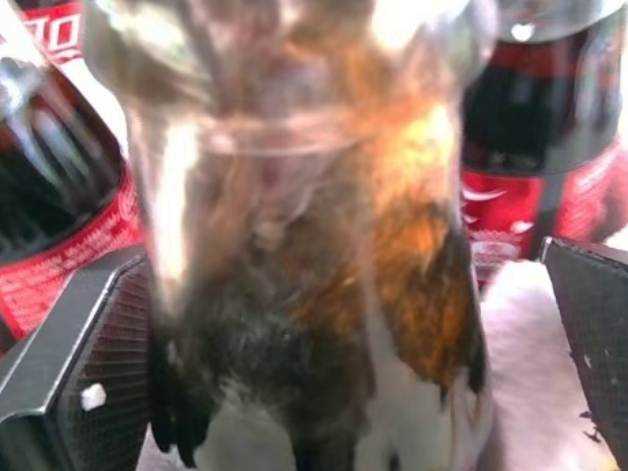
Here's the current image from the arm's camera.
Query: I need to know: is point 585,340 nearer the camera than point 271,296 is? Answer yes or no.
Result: no
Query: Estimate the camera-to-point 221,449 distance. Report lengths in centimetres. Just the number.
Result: 6.8
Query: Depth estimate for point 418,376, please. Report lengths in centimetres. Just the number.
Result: 6.7
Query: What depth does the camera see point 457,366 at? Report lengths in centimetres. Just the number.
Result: 7.3
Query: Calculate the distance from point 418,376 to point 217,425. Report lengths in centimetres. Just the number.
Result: 2.6
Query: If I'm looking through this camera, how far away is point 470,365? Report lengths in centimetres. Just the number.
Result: 7.6
